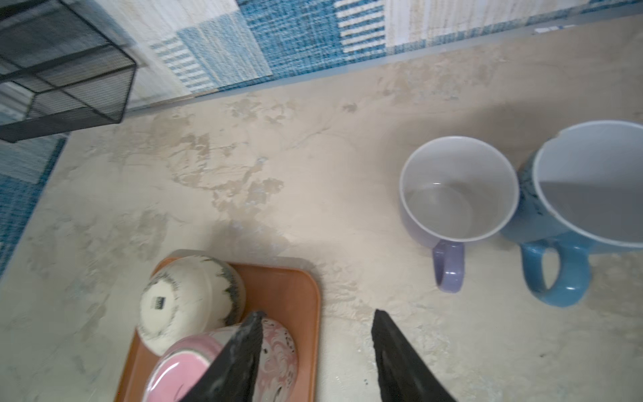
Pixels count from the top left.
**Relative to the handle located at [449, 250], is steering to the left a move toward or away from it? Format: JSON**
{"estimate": "away from"}

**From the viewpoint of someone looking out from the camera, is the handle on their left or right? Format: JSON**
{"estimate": "right"}

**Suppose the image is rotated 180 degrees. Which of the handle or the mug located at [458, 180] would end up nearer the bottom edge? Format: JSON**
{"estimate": "the mug"}

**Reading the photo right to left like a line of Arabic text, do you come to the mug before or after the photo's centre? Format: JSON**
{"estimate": "before"}

